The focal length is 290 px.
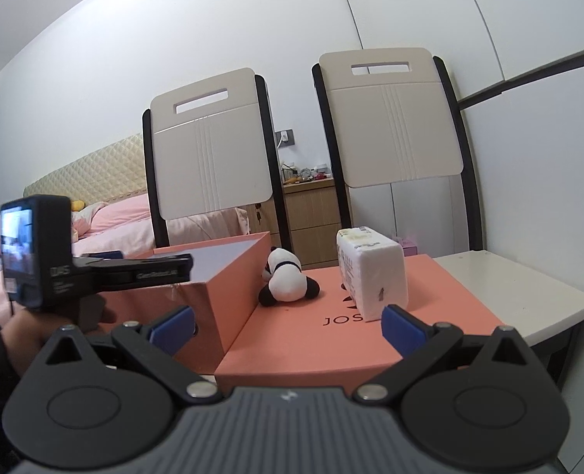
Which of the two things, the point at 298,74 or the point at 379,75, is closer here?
the point at 379,75

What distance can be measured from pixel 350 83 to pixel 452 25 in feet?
1.07

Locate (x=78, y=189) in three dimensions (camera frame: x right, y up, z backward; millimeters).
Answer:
(-1382, 314, -1483)

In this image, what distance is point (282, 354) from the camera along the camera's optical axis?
0.945 feet

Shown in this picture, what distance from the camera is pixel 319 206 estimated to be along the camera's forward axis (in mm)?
1113

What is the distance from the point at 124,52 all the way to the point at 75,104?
1.747ft

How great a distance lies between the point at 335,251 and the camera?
1144 millimetres

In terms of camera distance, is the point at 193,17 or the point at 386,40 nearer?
the point at 386,40

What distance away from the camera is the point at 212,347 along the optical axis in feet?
0.99

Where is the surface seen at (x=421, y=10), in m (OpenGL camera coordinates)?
(0.385, 0.667, -0.590)

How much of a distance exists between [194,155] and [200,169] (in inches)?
1.50

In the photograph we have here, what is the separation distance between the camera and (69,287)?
0.16m

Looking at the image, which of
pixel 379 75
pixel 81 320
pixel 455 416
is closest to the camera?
pixel 455 416

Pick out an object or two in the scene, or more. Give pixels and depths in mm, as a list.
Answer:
- flat pink lid (334, 337): 304 mm
- white tissue pack (373, 275): 313 mm
- box (202, 299): 293 mm
- panda plush (288, 283): 407 mm
- wooden nightstand (311, 210): 1118 mm
- white tabletop (509, 287): 371 mm

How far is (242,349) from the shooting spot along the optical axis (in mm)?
306

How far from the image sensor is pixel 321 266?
1.16 m

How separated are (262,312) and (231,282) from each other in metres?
0.08

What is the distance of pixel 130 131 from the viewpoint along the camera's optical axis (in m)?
1.51
